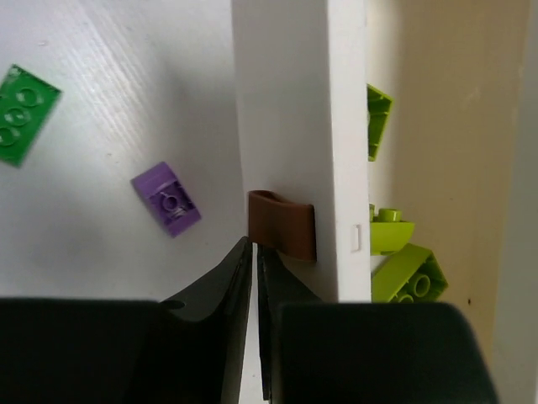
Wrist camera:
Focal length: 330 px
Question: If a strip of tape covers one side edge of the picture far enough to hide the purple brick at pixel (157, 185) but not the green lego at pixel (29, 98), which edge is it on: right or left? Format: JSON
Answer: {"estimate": "right"}

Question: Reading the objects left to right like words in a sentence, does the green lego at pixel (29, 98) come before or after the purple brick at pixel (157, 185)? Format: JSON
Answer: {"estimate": "before"}

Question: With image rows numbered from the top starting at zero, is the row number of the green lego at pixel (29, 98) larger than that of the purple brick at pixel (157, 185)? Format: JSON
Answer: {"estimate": "no"}

